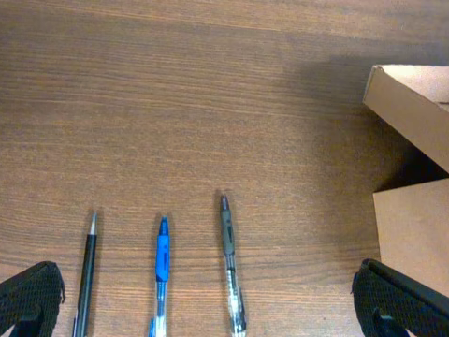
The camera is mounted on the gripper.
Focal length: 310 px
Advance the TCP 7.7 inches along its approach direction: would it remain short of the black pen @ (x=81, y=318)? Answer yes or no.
no
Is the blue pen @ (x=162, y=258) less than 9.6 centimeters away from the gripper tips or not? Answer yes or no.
no
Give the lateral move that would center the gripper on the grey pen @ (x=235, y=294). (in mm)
right 21
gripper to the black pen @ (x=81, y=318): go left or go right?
left
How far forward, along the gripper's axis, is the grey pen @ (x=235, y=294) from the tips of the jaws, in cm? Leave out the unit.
12.8
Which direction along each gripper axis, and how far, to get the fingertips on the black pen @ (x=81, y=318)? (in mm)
left 113 / down 160 / forward 107
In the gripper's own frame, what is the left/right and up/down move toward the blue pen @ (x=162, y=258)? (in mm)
left 45 / down 121
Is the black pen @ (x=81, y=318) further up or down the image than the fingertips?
down
